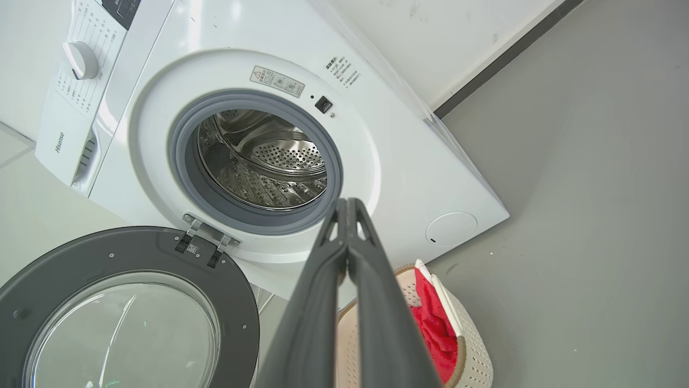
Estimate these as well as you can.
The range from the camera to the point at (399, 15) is 85.0 centimeters.
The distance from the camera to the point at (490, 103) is 88.1 centimeters.
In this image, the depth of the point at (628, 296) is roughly 38.2 centimeters.
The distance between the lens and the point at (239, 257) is 67.0 centimeters.
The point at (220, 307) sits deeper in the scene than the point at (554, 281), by 9.7 centimeters.
